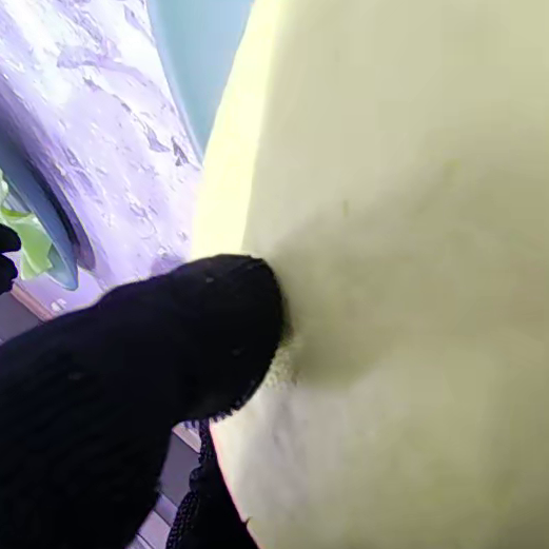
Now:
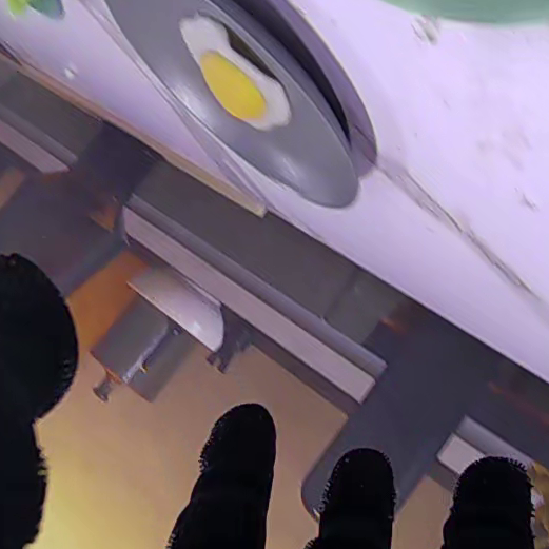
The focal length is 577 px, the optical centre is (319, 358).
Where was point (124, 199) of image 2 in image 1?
hidden
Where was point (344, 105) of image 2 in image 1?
hidden
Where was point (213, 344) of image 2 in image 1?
out of view
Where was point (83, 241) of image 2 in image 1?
hidden
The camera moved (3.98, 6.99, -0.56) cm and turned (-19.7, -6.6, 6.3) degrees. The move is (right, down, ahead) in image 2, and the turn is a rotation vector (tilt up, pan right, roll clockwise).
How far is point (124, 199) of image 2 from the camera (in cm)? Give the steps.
Match in image 1: hidden, so can't triangulate
Depth ≈ 74.1 cm
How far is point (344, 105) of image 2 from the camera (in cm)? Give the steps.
Match in image 1: hidden, so can't triangulate
Depth ≈ 29.3 cm
